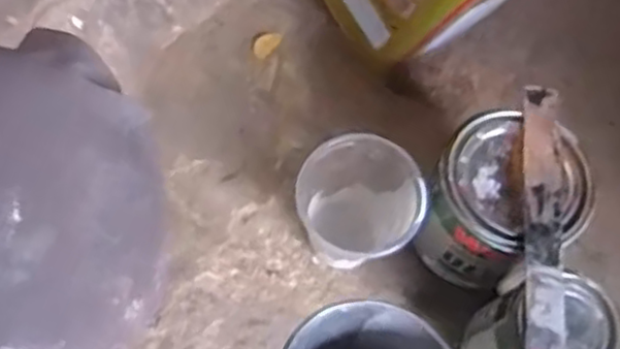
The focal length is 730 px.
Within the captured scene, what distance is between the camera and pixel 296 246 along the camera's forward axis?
1.987 feet

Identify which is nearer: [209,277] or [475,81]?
[209,277]

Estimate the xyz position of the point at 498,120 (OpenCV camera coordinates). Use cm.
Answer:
(13.2, -3.8, 52.2)

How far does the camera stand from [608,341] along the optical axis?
1.553ft

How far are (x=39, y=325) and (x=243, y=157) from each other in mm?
448

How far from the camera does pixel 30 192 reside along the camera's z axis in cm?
19.3

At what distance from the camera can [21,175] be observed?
192mm

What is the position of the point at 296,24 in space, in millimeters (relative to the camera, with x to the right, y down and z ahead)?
(-13, -142, 685)

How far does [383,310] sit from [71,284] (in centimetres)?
18.1

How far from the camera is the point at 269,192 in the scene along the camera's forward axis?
623 millimetres

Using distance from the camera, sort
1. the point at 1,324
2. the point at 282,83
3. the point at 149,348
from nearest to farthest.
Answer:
the point at 1,324 < the point at 149,348 < the point at 282,83

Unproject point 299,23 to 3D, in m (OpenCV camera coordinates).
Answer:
(-0.010, -0.143, 0.685)

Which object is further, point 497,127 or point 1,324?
point 497,127

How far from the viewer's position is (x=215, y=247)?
607 mm

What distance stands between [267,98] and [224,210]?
0.115m

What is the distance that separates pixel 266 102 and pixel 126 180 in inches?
17.28

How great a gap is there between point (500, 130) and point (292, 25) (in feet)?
0.815

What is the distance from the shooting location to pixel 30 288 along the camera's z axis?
0.189 m

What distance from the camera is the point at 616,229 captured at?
0.636 metres

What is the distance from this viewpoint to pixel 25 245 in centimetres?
18.9

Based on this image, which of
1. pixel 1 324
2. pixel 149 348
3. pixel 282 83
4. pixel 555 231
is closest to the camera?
pixel 1 324

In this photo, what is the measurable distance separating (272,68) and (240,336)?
0.798 ft

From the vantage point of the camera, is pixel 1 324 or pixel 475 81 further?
pixel 475 81
